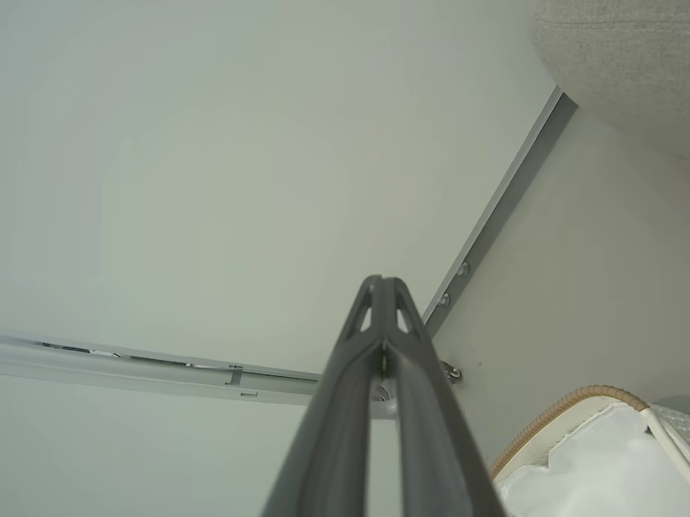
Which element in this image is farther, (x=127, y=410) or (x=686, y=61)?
(x=127, y=410)

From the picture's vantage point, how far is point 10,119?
1.808 ft

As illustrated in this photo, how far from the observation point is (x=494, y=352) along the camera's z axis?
70.3 cm

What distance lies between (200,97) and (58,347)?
660 mm

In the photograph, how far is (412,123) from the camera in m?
0.610

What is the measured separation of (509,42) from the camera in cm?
54.5

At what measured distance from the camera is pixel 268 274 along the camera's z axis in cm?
76.6

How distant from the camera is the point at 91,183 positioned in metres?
0.621

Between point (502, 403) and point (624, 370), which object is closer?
point (624, 370)

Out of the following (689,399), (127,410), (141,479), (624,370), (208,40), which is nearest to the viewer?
(689,399)

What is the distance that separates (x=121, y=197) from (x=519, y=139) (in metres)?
0.727

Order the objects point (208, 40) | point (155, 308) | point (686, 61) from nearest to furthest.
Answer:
1. point (686, 61)
2. point (208, 40)
3. point (155, 308)

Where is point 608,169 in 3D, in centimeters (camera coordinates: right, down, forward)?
(42.9, -14.6, 53.7)

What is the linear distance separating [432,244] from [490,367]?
0.924ft

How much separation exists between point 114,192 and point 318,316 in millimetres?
468

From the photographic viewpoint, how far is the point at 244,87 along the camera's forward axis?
56.4cm

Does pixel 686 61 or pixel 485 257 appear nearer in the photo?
pixel 686 61

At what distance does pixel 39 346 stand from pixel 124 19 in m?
0.679

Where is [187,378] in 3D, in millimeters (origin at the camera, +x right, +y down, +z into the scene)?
(-358, 276, 833)

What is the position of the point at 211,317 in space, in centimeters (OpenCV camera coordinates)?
(-29.8, 13.2, 81.7)

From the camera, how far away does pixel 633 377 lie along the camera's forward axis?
43.4 centimetres

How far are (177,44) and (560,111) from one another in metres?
0.687

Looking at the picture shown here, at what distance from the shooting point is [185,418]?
0.725 meters
